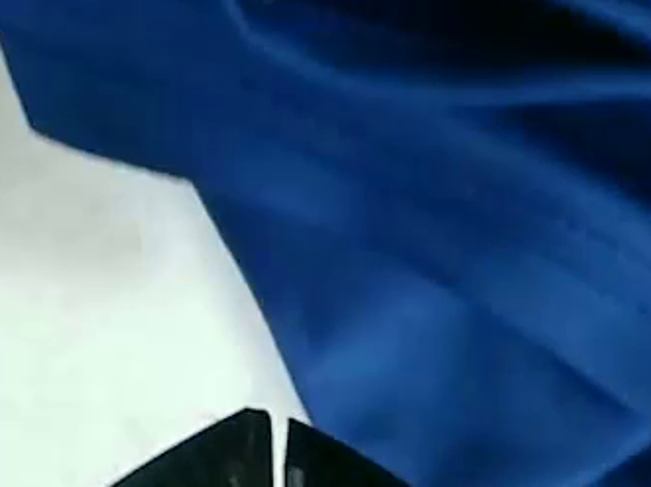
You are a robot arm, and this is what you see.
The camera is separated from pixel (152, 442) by 165mm.
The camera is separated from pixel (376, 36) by 129mm.
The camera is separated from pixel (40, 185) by 146mm.
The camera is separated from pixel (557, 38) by 128mm.
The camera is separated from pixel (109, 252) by 150mm.
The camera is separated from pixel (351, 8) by 129mm.
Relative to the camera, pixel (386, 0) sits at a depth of 129mm.
